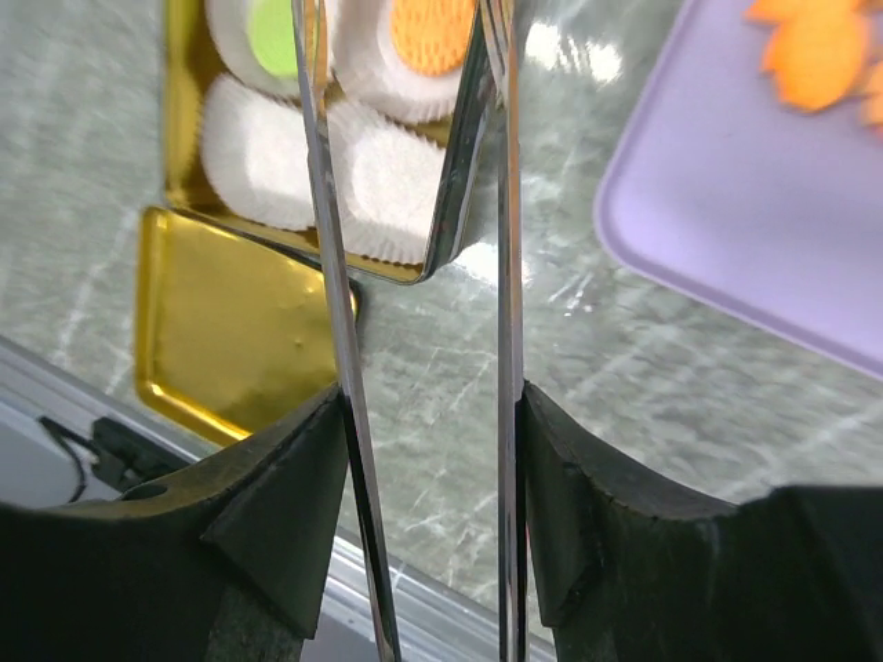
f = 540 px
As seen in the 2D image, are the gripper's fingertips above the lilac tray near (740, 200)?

no

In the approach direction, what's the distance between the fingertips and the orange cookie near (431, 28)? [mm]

211

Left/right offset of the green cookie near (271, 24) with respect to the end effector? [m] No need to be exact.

0.10 to the left

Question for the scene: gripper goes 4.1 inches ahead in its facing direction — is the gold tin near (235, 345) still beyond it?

yes

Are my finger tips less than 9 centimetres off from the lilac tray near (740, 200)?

no

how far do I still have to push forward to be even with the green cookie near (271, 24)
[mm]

241

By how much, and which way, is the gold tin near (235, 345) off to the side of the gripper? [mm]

160 to the left

